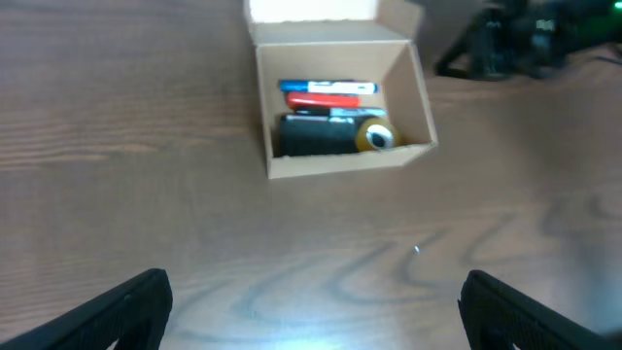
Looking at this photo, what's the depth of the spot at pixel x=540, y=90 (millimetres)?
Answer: 524
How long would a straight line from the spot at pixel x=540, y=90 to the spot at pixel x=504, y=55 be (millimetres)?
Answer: 278
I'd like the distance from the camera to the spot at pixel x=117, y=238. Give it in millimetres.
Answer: 382
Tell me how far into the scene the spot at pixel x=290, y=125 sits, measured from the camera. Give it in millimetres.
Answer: 415
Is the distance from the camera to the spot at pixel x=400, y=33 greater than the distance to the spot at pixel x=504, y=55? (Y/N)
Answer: Y
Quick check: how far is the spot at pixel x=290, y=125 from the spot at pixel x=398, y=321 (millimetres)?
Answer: 289
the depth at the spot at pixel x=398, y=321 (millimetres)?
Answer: 404
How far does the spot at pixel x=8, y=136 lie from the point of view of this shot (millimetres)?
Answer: 392
